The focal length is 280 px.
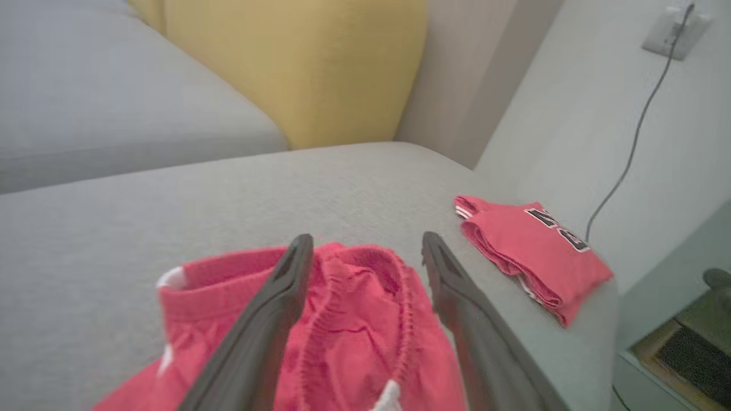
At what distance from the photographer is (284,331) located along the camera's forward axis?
7.4 centimetres

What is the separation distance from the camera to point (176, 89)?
21.27 inches

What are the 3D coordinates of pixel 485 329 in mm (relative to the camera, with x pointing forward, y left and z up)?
(65, -28, -26)

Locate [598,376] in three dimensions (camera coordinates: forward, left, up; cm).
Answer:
(26.0, -22.6, -15.5)

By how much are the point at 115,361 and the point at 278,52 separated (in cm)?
63.1

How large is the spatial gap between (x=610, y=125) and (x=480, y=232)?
0.634 metres

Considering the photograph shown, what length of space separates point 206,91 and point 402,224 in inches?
21.41

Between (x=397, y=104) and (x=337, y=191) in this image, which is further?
(x=397, y=104)

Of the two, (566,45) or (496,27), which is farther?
(566,45)

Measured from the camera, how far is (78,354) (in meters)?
0.142

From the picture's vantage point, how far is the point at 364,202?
13.51 inches

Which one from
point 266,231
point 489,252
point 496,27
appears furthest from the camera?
point 496,27

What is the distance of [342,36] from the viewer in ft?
1.708

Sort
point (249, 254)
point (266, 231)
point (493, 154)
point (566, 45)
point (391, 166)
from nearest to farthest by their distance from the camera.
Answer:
1. point (249, 254)
2. point (266, 231)
3. point (391, 166)
4. point (566, 45)
5. point (493, 154)

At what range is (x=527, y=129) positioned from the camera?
2.645 feet

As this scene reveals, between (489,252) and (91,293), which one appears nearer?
(91,293)

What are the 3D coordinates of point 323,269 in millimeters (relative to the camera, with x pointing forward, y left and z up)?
(147, 22, -27)

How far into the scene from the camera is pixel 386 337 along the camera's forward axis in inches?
5.32

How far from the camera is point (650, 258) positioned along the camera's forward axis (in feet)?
2.245

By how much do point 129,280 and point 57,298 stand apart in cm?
3.8

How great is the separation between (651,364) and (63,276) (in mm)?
899

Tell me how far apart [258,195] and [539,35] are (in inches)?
32.21

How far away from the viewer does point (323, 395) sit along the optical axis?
0.120 m
